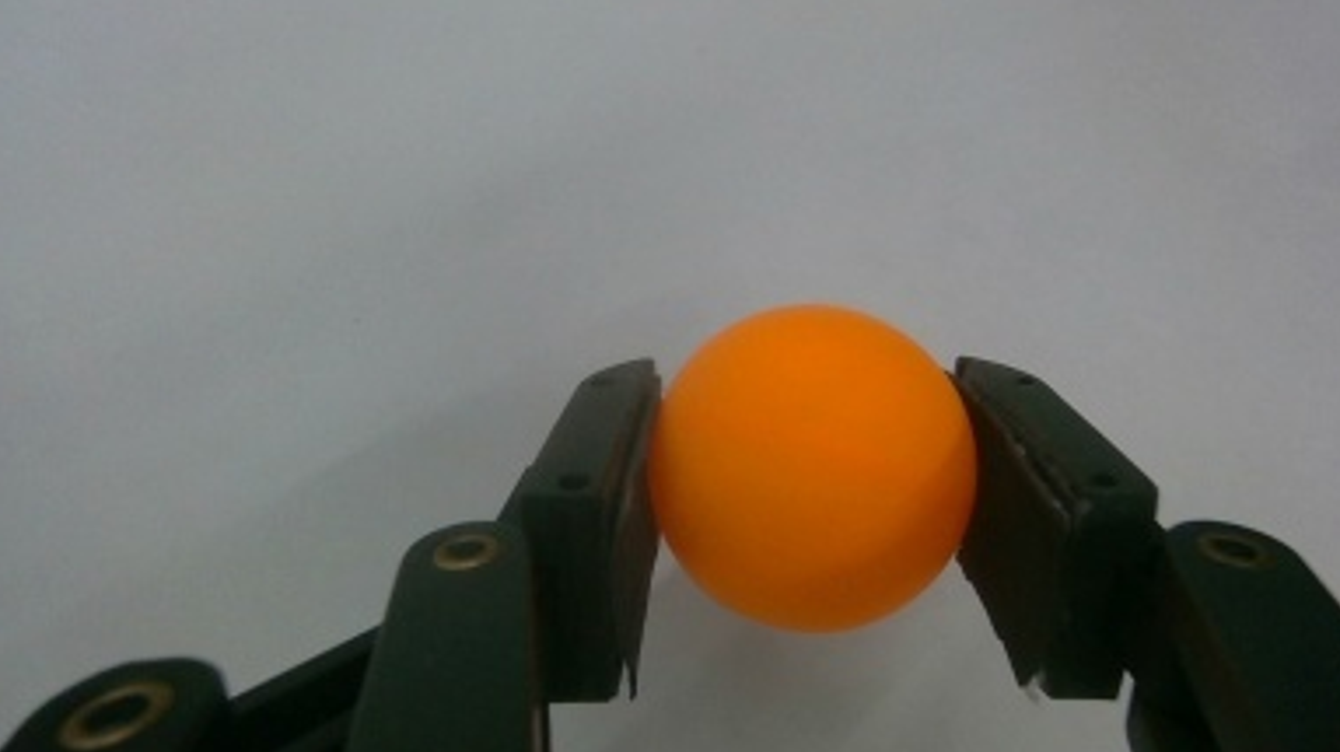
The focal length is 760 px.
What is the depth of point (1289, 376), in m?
0.189
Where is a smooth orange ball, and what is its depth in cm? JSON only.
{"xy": [809, 452], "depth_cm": 6.9}
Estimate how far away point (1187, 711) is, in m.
0.063
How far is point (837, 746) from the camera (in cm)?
13.0
